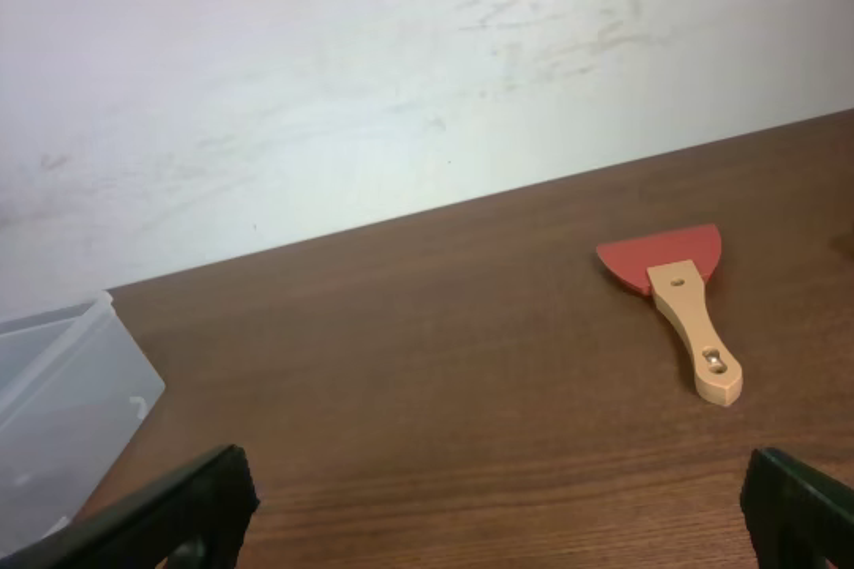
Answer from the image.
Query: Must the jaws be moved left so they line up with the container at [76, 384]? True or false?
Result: True.
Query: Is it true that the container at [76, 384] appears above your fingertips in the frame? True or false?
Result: True.
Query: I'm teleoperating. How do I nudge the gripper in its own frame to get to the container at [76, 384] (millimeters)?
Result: Left by 298 mm, down by 146 mm, forward by 226 mm.
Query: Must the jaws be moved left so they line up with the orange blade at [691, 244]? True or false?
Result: False.
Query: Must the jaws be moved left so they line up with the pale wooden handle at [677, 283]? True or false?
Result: False.
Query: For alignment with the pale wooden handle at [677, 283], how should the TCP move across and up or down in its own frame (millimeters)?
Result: Right by 133 mm, down by 84 mm.
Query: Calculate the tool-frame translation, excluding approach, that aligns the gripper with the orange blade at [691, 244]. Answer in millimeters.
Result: Right by 164 mm, down by 76 mm.
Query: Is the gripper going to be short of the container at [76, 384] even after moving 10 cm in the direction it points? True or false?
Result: True.
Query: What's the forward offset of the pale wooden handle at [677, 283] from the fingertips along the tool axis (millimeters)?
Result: 268 mm.
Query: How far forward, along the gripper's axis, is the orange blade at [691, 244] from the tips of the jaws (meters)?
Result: 0.330 m.
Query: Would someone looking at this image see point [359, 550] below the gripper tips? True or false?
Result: True.
